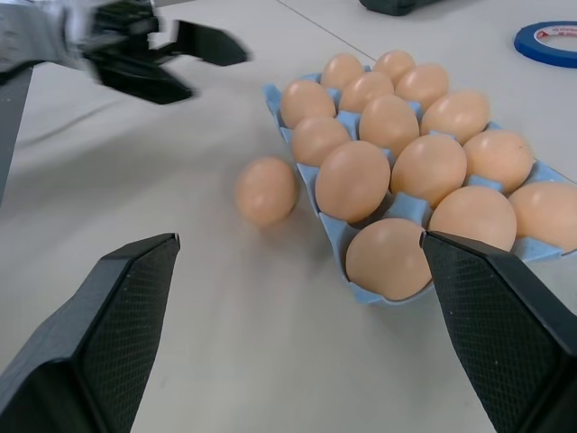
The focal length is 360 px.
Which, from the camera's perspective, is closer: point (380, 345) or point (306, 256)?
point (380, 345)

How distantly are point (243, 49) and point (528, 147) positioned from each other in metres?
0.220

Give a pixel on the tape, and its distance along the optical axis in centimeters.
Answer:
(552, 41), 38.7 centimeters

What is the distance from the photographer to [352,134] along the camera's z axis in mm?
237

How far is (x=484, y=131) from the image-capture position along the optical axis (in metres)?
0.230

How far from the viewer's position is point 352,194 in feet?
0.588

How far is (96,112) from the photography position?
0.381 metres

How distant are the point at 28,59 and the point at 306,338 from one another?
28.3cm

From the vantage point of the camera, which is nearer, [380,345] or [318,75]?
[380,345]

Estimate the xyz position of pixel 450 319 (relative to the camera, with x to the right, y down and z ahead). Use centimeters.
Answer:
(4.2, 2.5, 8.8)

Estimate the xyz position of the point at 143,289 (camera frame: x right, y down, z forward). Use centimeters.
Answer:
(-3.0, 1.5, 7.6)

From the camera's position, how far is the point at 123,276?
2.75 inches

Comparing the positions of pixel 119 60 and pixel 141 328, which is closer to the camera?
pixel 141 328

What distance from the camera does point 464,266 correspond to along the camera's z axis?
8.1 centimetres

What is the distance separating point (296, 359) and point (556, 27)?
47.8 cm

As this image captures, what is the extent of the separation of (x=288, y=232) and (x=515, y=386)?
0.593 ft

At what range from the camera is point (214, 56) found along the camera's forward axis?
0.302 metres

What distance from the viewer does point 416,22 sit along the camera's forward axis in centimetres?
48.6
